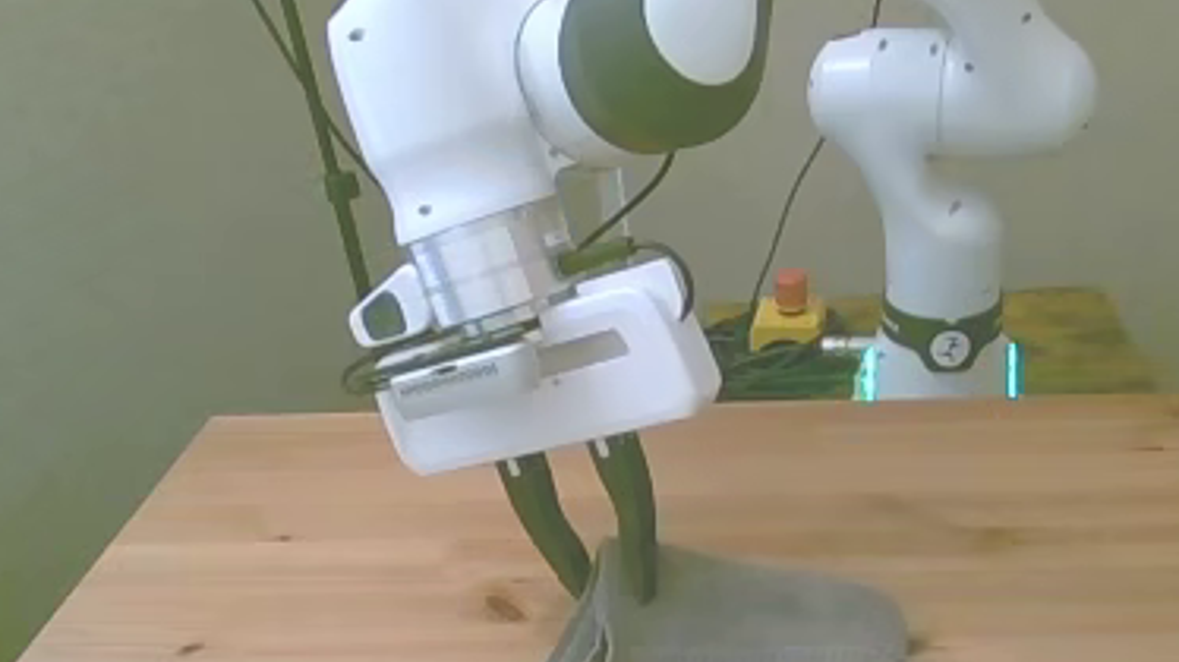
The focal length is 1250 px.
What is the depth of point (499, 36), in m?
0.63
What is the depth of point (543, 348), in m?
0.65
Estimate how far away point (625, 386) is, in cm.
63.9
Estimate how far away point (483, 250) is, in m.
0.62
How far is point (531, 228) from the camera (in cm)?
62.7
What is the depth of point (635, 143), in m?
0.60
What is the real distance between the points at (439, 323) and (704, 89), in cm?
18.1
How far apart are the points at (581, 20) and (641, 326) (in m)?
0.14
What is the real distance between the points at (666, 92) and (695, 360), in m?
0.13
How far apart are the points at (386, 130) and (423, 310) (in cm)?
9.0
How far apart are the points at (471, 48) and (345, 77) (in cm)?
6.3
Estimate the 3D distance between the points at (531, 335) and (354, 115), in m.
0.14
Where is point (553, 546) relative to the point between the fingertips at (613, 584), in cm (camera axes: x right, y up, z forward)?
-3.3, 2.2, -0.8
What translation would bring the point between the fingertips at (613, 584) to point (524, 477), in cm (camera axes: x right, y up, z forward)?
-4.7, 6.1, -2.0
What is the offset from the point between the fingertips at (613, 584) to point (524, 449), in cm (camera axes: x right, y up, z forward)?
-4.7, 7.7, -1.8
